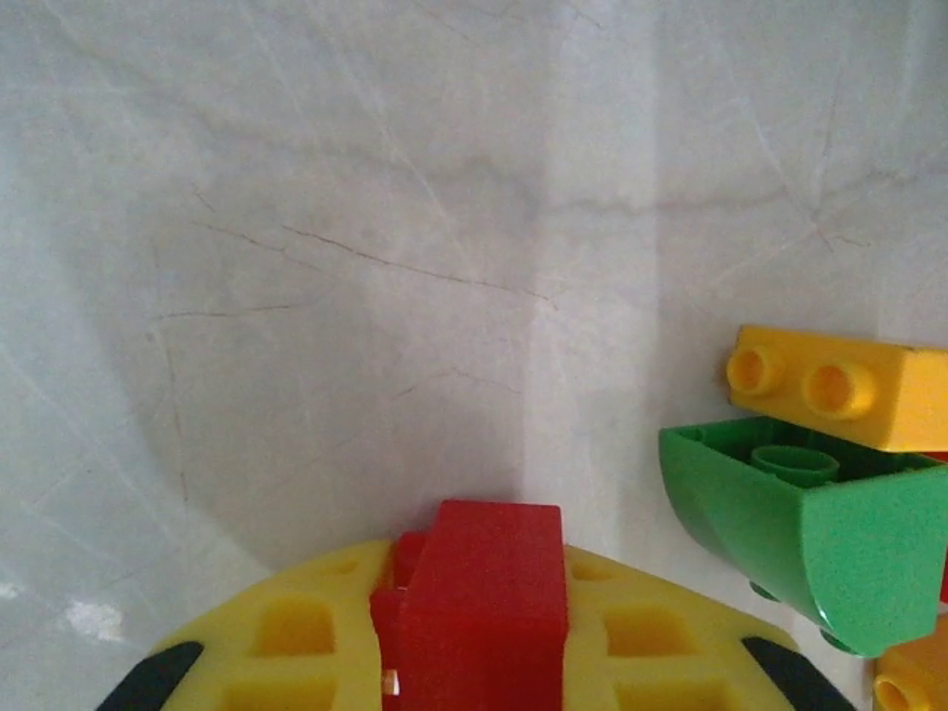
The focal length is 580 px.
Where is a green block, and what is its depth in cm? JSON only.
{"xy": [837, 526], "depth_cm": 8.1}
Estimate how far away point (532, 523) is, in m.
0.087
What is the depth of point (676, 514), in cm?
11.2
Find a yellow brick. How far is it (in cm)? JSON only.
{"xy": [870, 393], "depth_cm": 8.4}
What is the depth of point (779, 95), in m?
0.105
